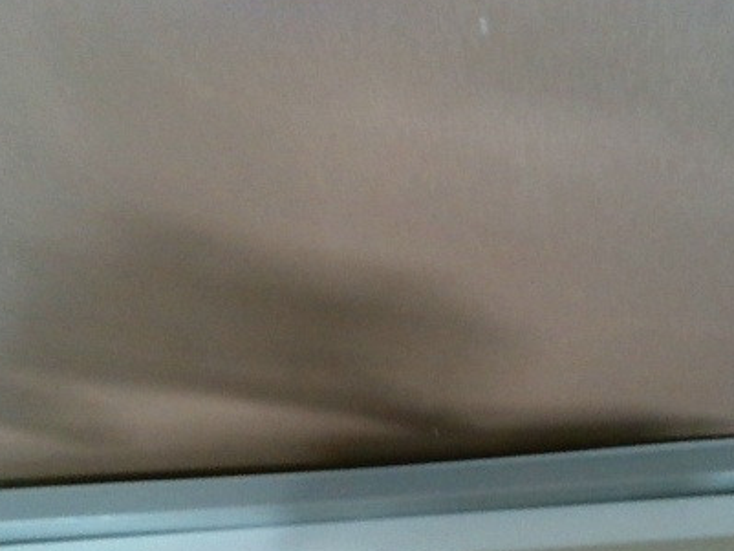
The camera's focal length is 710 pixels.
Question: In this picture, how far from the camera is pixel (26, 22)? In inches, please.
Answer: 5.0 in.

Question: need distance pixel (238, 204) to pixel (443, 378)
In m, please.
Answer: 0.067 m.

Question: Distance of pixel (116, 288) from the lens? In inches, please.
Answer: 6.3 in.

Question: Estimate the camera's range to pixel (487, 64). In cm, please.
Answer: 13.0 cm.

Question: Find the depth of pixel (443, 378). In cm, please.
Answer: 17.6 cm.

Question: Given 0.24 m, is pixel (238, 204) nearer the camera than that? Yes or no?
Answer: Yes.

